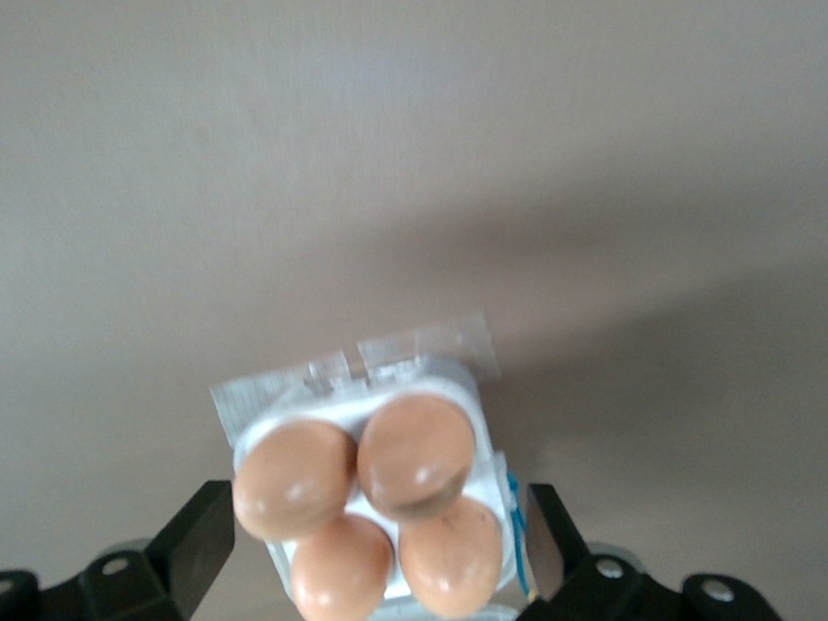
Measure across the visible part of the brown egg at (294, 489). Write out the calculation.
Actual size ≈ 3.7 cm
Endpoints: (294, 422), (294, 537)
Apparent size = 537 − 422 = 115 px
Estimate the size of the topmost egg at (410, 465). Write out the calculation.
Actual size ≈ 4.1 cm
Endpoints: (390, 518), (438, 398)
Apparent size = √((438 − 390)² + (518 − 398)²) = 129 px
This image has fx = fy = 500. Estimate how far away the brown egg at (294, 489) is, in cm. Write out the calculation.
Depth = focal length × actual size ÷ apparent size = 500 × 3.7 ÷ 115 = 16.1 cm
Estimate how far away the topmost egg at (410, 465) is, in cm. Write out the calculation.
Depth = focal length × actual size ÷ apparent size = 500 × 4.1 ÷ 129 = 15.9 cm
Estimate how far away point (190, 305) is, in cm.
22.4
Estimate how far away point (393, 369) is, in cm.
22.2
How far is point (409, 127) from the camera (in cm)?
19.7
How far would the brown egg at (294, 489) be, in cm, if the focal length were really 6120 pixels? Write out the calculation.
Depth = focal length × actual size ÷ apparent size = 6120 × 3.7 ÷ 115 = 196.9 cm
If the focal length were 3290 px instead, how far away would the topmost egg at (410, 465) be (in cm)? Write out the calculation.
Depth = focal length × actual size ÷ apparent size = 3290 × 4.1 ÷ 129 = 104.6 cm
